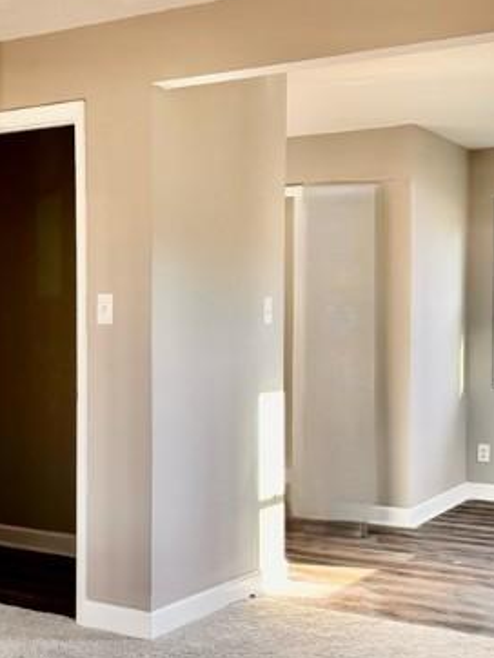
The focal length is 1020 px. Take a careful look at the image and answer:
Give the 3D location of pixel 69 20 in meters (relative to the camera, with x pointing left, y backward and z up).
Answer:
(0.70, -3.99, 1.21)

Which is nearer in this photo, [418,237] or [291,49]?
[291,49]

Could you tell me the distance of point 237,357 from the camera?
4461mm

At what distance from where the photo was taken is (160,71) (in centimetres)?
390

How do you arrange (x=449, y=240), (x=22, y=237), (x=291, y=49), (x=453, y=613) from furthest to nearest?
1. (x=449, y=240)
2. (x=22, y=237)
3. (x=453, y=613)
4. (x=291, y=49)

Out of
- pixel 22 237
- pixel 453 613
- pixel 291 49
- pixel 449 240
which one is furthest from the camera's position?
pixel 449 240

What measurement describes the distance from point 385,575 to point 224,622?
1.17 meters

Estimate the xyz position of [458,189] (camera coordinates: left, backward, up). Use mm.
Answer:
(-1395, -6953, 921)

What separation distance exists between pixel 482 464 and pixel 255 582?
3.01 m

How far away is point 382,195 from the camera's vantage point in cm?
625

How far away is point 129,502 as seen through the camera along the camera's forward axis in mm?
3970

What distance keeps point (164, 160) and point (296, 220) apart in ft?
7.86

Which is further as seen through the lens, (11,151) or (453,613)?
(11,151)

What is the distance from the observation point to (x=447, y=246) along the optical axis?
6751 millimetres

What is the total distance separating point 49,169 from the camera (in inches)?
214

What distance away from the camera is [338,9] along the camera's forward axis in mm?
3524

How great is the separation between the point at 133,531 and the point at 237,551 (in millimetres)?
662

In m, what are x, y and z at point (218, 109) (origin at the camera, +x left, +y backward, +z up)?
(0.12, -4.33, 0.92)

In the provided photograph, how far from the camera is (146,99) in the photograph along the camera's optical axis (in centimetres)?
393

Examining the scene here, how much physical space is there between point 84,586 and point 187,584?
1.38ft

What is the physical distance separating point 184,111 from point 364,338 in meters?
2.48

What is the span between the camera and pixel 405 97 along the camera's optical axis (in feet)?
17.8

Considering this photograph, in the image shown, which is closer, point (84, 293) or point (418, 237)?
point (84, 293)
